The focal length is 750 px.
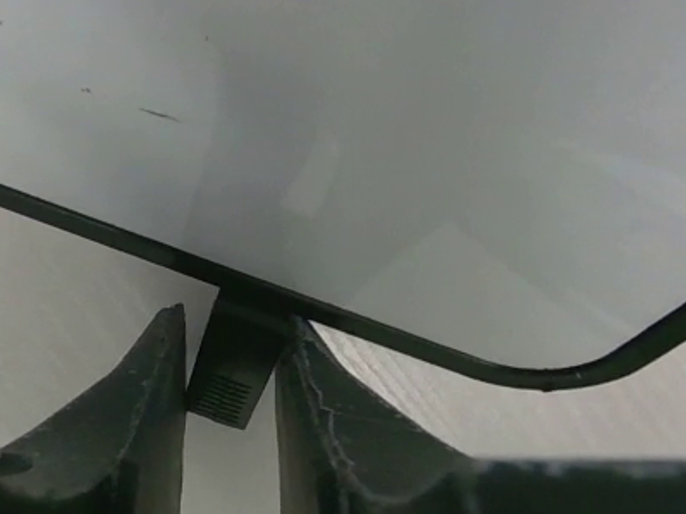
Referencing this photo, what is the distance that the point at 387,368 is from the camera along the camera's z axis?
0.528ft

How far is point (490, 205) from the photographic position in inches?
4.72

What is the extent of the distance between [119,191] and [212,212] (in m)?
0.017

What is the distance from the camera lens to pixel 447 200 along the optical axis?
0.120 meters

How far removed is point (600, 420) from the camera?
0.575 feet

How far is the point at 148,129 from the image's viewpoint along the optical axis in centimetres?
11.5

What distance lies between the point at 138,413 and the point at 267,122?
0.158 ft

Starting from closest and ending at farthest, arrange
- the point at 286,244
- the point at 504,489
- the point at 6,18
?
the point at 504,489 < the point at 6,18 < the point at 286,244

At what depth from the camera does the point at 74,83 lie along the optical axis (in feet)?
0.361

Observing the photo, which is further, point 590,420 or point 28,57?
point 590,420

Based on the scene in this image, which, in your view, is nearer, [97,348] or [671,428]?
[97,348]

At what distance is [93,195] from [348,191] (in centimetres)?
4.6

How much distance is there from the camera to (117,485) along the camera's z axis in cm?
6.3

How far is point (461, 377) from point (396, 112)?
75 mm

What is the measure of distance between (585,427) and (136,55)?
0.127 metres

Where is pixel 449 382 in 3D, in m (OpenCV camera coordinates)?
(0.022, 0.027, 0.165)

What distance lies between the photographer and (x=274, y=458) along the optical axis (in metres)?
0.159

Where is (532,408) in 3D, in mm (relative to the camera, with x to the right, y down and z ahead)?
(41, 33, 171)

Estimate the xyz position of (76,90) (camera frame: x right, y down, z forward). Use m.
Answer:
(-0.041, -0.026, 0.111)

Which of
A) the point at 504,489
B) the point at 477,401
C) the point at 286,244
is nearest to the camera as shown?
the point at 504,489

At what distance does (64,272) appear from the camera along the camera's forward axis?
0.498 feet

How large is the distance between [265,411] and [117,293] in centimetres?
4.0

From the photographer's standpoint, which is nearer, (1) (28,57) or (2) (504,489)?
(2) (504,489)
